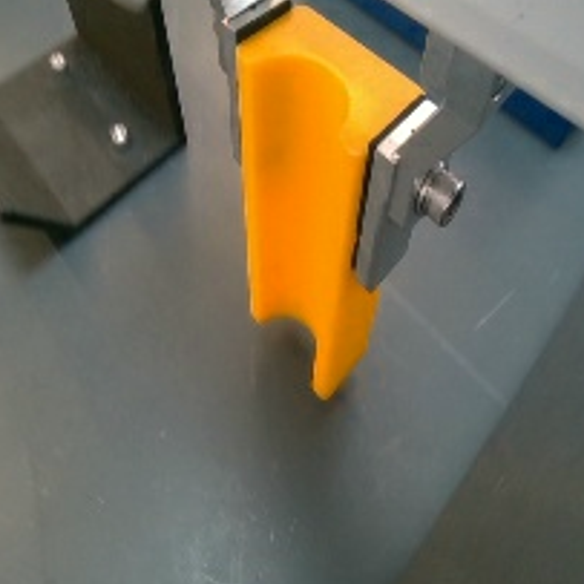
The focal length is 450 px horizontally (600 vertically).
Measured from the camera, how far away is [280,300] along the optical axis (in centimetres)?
18.9

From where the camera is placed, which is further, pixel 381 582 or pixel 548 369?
pixel 548 369

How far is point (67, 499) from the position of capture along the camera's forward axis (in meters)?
0.19

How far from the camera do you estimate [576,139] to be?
11.10 inches

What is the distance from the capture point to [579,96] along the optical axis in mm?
63

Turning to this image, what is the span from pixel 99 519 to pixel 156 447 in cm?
3.1

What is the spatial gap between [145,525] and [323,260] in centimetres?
11.7

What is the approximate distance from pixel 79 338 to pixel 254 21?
0.15m

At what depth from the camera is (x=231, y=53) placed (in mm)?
130

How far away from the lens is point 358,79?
121 mm

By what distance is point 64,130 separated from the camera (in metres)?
0.27

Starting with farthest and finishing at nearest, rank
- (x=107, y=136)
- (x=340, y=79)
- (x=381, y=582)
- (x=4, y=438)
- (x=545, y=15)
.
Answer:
(x=107, y=136)
(x=4, y=438)
(x=381, y=582)
(x=340, y=79)
(x=545, y=15)

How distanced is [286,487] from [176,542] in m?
0.05

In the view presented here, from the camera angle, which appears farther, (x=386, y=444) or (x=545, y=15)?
(x=386, y=444)

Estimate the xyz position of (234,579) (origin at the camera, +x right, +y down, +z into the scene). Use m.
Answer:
(-0.023, 0.085, 0.177)

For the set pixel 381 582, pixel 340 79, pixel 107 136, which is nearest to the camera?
pixel 340 79

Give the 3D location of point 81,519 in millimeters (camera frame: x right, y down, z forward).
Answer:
(-88, 71, 186)

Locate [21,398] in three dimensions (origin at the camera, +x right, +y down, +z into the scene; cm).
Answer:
(-12.7, 3.7, 20.8)

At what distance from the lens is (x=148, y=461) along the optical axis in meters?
0.20

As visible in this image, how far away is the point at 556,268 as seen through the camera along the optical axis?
0.788 ft

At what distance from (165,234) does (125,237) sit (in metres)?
0.02

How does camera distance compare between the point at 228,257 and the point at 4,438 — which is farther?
the point at 228,257

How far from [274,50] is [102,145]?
0.18 meters
